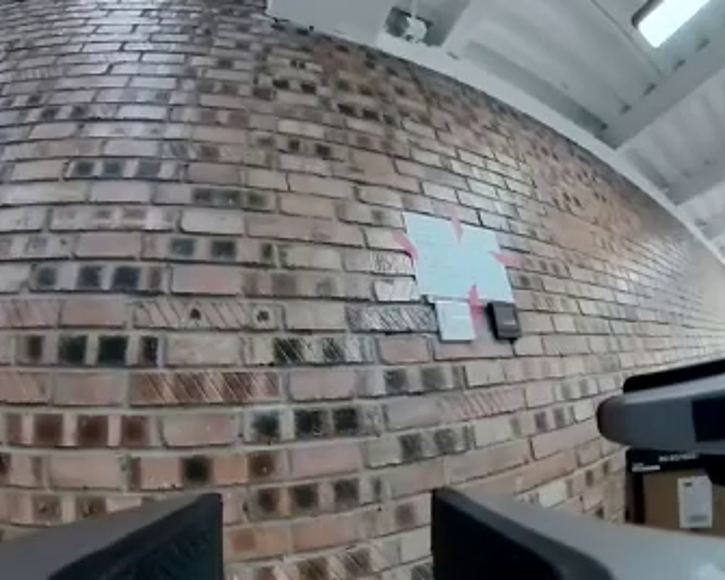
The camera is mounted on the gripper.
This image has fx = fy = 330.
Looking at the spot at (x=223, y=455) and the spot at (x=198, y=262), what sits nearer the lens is the spot at (x=223, y=455).
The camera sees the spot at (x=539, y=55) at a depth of 154.9 cm.
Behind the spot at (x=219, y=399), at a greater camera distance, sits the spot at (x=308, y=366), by 8.2 cm.
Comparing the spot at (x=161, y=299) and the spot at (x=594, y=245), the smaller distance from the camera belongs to the spot at (x=161, y=299).
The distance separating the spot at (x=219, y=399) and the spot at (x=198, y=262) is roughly 23.8 cm.
